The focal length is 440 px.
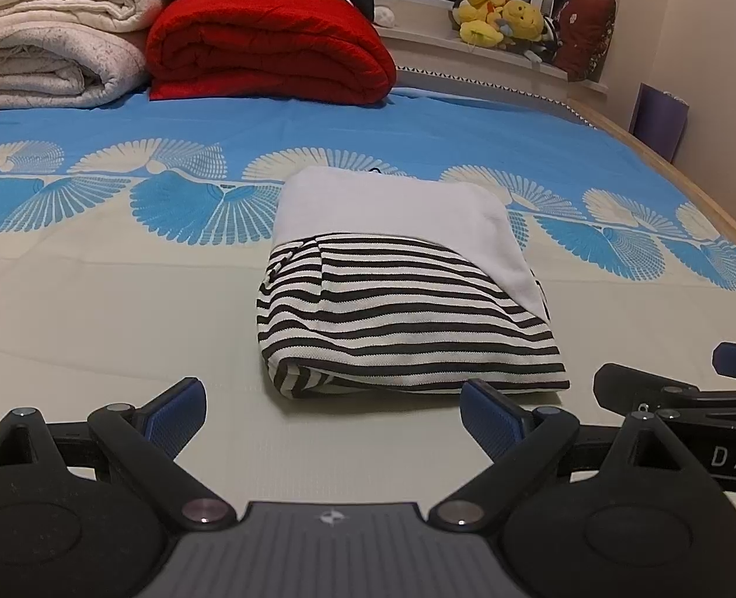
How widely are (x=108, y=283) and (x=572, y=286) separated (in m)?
0.55

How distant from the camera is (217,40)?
75.4 centimetres

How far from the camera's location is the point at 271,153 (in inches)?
26.51

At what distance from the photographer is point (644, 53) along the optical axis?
1.19 m

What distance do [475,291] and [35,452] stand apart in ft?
1.12

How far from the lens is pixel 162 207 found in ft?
1.64

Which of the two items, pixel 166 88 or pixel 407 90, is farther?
pixel 407 90

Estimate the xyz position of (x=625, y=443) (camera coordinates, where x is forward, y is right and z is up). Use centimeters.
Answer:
(7.6, 5.5, -3.1)

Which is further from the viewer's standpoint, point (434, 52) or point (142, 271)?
point (434, 52)

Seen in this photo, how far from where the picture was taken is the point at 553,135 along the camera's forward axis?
103.4 cm

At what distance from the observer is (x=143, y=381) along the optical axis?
12.27 inches

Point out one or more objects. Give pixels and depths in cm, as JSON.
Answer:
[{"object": "folded garment", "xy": [405, 322], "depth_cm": 32.8}, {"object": "bed sheet", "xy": [55, 310], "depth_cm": 34.1}, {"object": "red blanket", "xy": [271, 48], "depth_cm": 79.2}]

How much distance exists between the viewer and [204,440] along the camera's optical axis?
0.29 metres

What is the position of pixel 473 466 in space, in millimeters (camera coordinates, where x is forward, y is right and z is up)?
(304, 81, -127)

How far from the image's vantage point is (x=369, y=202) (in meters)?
0.43

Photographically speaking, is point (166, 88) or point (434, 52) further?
point (434, 52)

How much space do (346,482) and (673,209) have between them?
965 millimetres

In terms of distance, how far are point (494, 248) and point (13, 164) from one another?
0.76 m
